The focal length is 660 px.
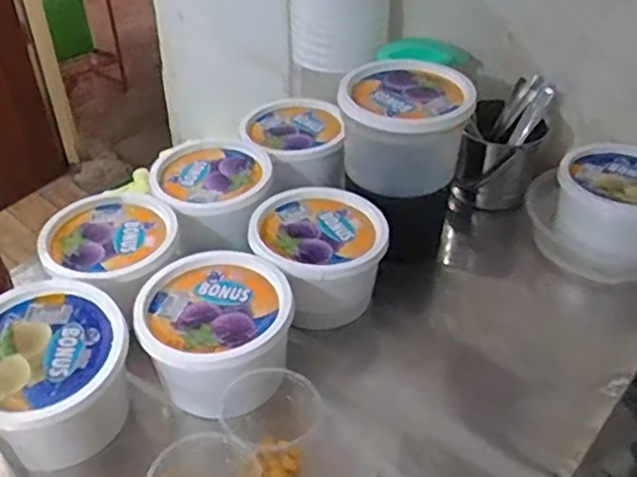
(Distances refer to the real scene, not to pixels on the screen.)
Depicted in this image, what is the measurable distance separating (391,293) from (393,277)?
0.024 meters

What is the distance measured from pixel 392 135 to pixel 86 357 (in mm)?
459

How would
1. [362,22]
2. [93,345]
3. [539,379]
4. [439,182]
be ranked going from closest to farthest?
1. [93,345]
2. [539,379]
3. [439,182]
4. [362,22]

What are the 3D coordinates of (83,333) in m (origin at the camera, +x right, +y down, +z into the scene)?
(-0.252, 0.101, 0.694)

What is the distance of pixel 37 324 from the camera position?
2.306ft

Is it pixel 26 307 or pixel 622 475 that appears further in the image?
pixel 622 475

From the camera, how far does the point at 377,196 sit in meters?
0.924

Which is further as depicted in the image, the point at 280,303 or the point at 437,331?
the point at 437,331

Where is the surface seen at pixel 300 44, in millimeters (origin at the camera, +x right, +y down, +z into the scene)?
(-35, -363, 1229)

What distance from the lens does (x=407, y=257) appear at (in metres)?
0.980

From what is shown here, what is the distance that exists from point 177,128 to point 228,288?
1.406 metres

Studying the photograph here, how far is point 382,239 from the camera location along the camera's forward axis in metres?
0.854

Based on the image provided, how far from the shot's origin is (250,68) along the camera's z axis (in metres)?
1.700

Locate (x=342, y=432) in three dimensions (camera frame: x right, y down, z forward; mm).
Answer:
(28, 226, 767)

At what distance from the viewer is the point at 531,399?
898 mm

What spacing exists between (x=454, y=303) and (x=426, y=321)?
5.5 centimetres

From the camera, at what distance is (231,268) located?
79.4 cm

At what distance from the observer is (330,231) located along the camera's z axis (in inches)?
34.26

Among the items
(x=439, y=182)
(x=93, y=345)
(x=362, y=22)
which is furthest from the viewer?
(x=362, y=22)

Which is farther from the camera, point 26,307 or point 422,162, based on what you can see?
point 422,162

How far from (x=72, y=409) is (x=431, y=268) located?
1.826ft

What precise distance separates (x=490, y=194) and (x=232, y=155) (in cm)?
42.7

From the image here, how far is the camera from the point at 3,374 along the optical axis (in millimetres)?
651
